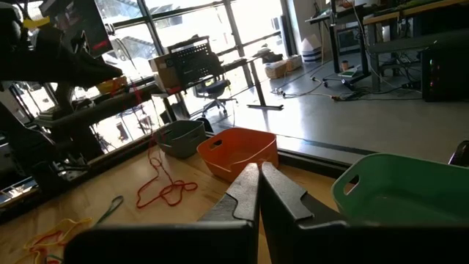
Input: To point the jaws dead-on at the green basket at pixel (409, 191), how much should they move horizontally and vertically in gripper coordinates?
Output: 18.7 centimeters to the right, 10.5 centimeters down
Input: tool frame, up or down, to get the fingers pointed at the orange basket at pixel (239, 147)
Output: down
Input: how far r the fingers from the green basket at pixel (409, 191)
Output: 25.4 centimeters
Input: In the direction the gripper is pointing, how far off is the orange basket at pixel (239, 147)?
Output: 37.6 centimeters
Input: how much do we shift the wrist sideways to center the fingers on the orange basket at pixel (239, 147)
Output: 1.0 centimeters to the left
